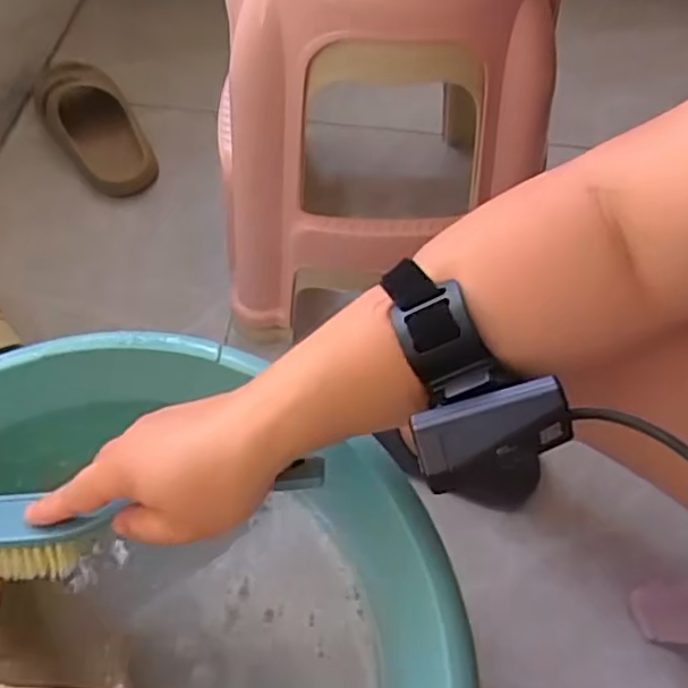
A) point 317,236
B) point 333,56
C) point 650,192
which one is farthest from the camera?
point 317,236

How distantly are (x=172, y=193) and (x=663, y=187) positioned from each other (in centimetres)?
92.3

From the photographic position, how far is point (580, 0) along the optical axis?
135.2cm

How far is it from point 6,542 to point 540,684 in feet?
1.84

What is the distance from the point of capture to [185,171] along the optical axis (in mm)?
1138

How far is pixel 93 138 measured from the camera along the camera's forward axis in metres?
1.08

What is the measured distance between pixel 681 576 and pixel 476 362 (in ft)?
2.01

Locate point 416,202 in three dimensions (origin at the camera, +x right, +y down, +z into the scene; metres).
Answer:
(0.109, -0.216, 1.060)

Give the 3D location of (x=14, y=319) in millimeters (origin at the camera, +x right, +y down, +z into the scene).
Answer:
(-418, -35, 912)

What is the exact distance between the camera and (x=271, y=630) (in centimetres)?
44.4

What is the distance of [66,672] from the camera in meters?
0.44

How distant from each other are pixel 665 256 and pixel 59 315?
2.566 feet

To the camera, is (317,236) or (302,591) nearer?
(302,591)

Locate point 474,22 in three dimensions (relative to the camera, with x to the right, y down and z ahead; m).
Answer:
(0.105, -0.260, 0.554)

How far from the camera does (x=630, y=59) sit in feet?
4.34

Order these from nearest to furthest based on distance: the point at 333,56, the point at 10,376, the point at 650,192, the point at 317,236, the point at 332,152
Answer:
the point at 650,192, the point at 10,376, the point at 333,56, the point at 317,236, the point at 332,152

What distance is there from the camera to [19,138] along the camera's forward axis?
1180 mm

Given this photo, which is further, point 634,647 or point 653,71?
point 653,71

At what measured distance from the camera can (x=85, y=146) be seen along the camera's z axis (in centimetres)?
107.9

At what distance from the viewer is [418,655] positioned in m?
0.41

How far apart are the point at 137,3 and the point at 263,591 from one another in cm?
137.1

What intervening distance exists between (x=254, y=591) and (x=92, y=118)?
0.87m

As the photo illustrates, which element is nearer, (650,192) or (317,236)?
(650,192)
